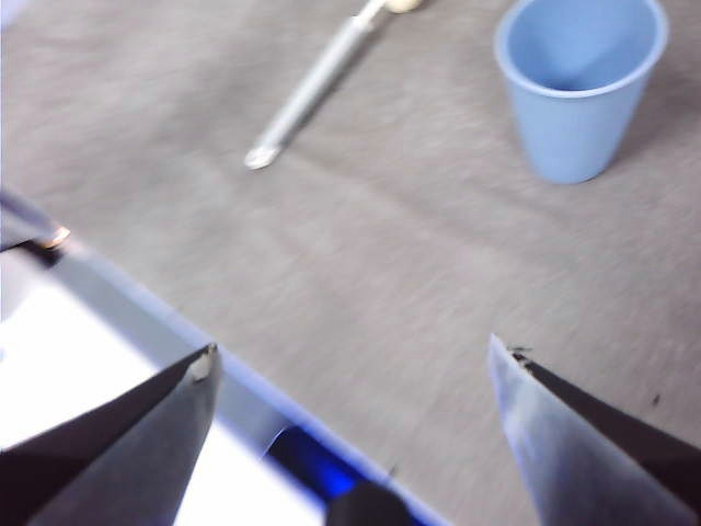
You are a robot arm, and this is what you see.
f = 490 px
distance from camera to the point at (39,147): 54.8 centimeters.
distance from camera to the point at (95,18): 61.3 centimeters.
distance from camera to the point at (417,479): 30.8 centimeters.
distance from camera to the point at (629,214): 32.9 centimeters.
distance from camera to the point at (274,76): 48.0 centimeters.
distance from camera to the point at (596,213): 33.6 centimeters.
